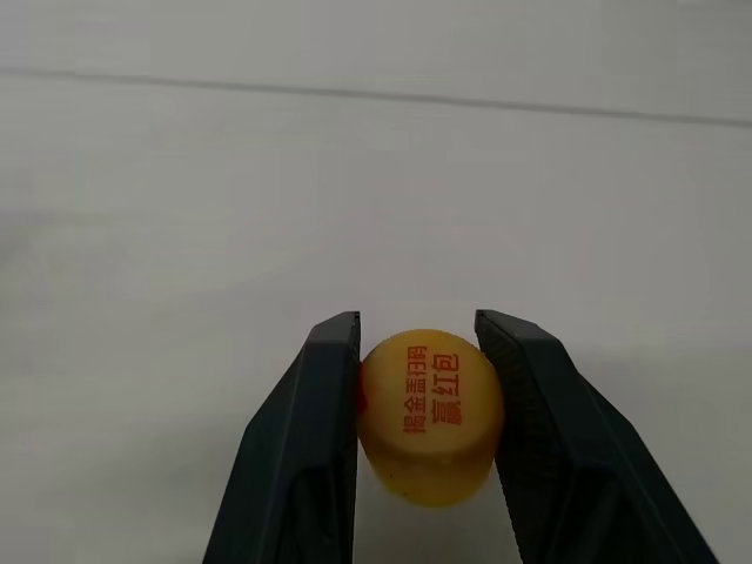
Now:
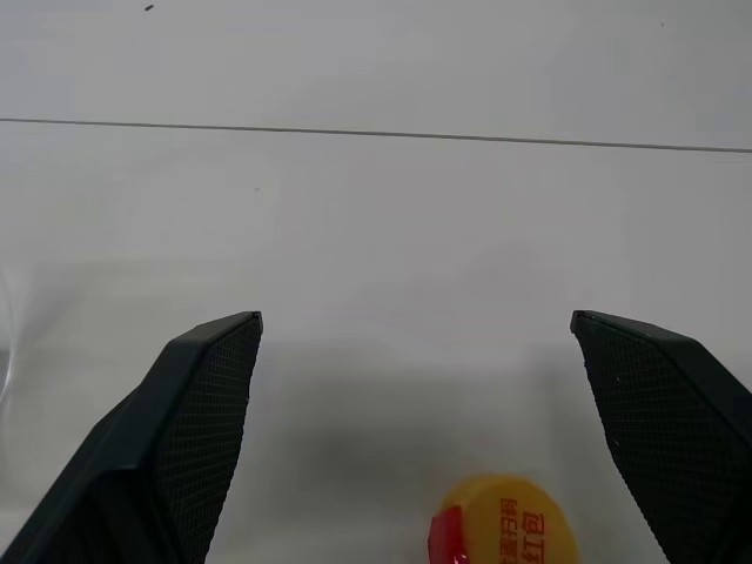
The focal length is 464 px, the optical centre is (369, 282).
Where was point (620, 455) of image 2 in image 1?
on the gripper
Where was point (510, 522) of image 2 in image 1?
moved
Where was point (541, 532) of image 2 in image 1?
moved
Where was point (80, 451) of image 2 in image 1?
on the gripper
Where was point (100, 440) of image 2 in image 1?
on the gripper
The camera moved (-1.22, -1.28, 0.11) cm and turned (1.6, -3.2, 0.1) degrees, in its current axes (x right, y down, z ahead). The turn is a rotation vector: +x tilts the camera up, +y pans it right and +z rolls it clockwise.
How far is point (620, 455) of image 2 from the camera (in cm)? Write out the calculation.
Same point in image 1: it moves with the camera, so can't triangulate
Depth by eye ≈ 8.3 cm
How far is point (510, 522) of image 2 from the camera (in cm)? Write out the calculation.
Same point in image 1: it moved, so can't triangulate
Depth by eye ≈ 9.9 cm
